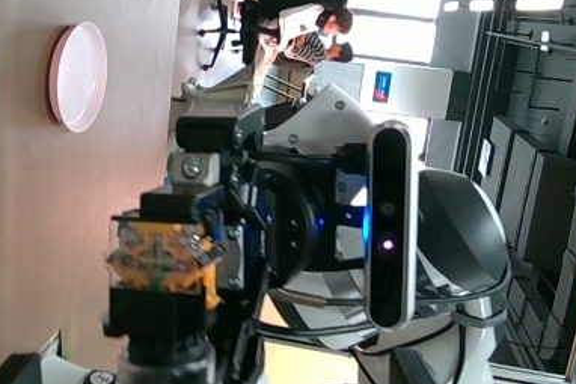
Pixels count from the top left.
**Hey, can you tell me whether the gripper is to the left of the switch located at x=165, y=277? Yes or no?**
No.

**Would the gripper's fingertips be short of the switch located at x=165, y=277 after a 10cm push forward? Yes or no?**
No.

